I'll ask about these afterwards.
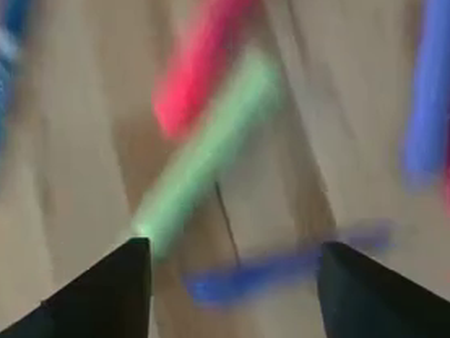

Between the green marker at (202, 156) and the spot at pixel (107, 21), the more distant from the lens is the spot at pixel (107, 21).
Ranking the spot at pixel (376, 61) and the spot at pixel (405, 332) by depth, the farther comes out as the spot at pixel (376, 61).
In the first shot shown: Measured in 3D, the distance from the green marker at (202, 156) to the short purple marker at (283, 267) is 6 cm.
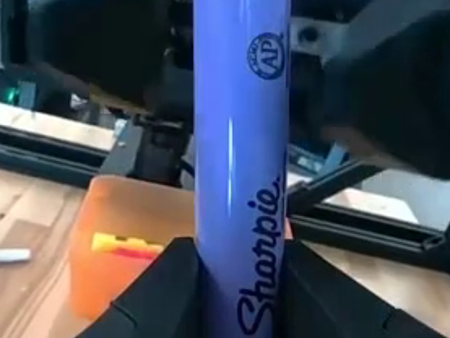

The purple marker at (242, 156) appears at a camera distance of 9 cm.
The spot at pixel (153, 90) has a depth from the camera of 14 cm.
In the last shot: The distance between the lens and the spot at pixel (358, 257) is 61 cm.
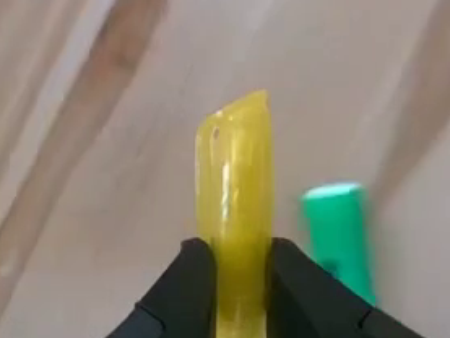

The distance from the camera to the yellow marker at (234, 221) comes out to 10 cm.
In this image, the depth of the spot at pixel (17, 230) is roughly 16 cm.
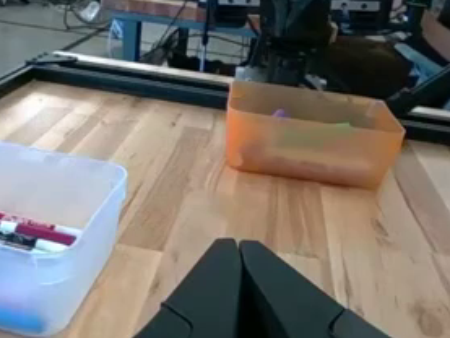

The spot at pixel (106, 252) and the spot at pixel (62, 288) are 8 cm apart.
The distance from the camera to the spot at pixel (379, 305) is 39 cm.
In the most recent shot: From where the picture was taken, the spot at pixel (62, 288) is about 30 cm away.
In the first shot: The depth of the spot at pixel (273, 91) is 23 cm.
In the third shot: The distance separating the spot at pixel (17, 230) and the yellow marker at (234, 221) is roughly 9 cm.
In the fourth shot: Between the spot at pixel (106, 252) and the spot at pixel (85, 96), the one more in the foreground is the spot at pixel (106, 252).
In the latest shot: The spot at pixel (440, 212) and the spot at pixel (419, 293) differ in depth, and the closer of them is the spot at pixel (419, 293).
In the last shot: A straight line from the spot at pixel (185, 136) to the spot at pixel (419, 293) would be 34 cm long.
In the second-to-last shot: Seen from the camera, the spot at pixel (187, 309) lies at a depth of 7 cm.
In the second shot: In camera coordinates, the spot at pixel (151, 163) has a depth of 57 cm.
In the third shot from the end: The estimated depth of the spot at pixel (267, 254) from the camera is 9 cm.
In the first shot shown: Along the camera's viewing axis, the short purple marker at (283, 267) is 23 cm out.
